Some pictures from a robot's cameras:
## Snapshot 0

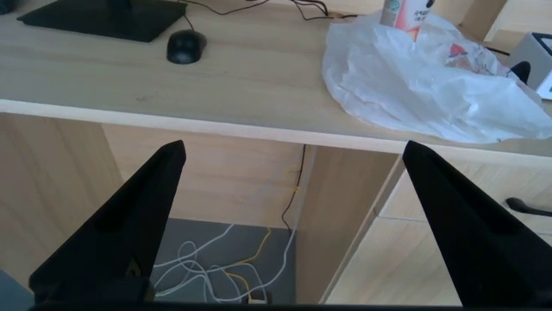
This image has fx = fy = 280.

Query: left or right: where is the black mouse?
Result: Left
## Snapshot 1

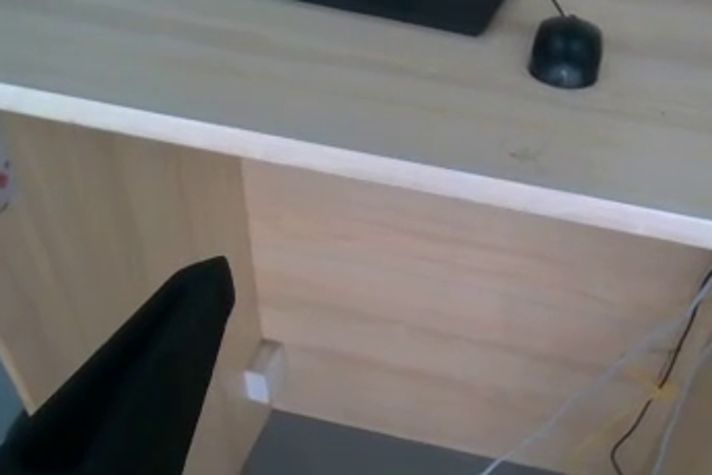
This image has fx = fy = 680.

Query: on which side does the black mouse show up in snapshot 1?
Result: Right
